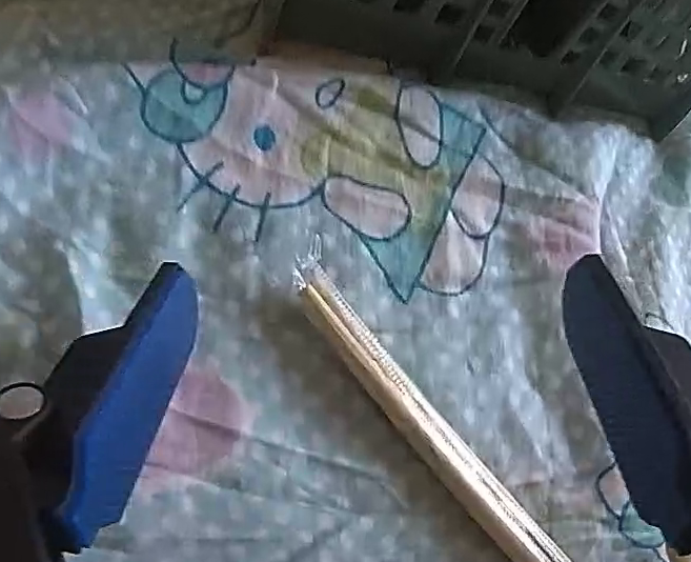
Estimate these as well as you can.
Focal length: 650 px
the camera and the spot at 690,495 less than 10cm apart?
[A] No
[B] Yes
[B]
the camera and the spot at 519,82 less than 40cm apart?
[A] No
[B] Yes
[B]
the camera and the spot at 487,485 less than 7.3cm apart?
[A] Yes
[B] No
[B]
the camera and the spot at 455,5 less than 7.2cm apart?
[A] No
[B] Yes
[A]
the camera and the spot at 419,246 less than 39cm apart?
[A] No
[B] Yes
[B]
